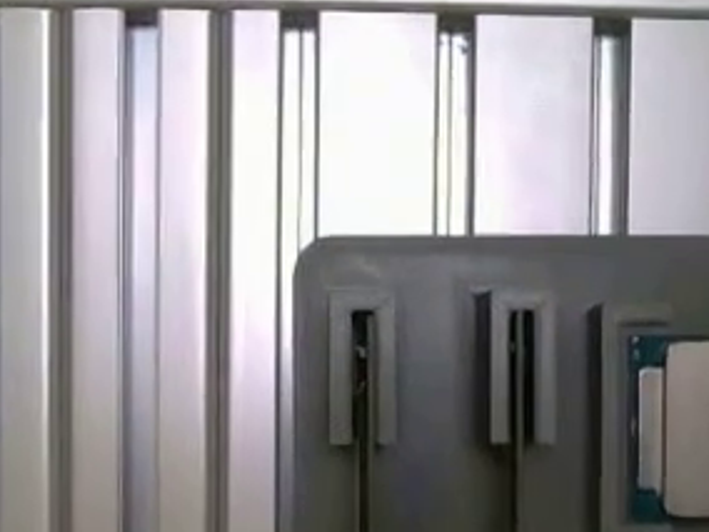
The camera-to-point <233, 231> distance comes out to 253 mm.
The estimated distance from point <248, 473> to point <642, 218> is 120 mm.
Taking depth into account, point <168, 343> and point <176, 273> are 18 mm apart.
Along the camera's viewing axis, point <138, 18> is 262 mm out.
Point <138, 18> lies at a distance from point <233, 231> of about 60 mm.
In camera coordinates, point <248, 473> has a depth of 246 mm.
